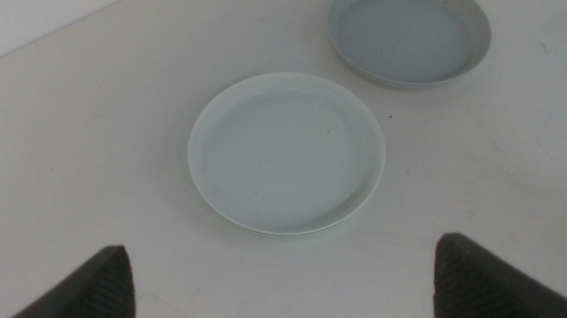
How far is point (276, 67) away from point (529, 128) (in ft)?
0.949

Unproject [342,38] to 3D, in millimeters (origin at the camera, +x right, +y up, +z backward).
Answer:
(75, 155, -636)

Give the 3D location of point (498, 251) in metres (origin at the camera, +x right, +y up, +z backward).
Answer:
(0.193, -0.083, -0.453)

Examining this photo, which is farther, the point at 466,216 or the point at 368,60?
the point at 368,60

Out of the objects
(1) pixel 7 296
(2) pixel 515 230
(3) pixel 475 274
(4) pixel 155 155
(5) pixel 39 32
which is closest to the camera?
(3) pixel 475 274

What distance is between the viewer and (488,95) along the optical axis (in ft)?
1.869

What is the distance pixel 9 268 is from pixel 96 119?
17.9cm

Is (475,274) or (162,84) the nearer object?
(475,274)

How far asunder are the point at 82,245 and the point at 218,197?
128 mm

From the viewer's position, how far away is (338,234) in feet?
1.515

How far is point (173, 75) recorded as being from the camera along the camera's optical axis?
58.3cm

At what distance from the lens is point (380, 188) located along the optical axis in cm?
50.0

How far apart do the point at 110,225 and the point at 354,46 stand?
368 millimetres

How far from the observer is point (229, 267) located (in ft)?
1.435

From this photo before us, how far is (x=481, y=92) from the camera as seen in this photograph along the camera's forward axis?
572 millimetres

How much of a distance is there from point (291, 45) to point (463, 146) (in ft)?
0.798

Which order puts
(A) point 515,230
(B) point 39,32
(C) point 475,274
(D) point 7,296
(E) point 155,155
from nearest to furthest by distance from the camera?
(C) point 475,274
(D) point 7,296
(A) point 515,230
(E) point 155,155
(B) point 39,32

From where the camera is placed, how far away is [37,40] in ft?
1.942

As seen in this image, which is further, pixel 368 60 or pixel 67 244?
pixel 368 60

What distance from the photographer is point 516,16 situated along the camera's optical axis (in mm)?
656

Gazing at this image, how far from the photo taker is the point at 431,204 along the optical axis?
0.487m

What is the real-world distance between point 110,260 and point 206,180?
0.387 meters

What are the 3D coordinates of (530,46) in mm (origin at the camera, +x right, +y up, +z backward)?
(303, 139, -618)
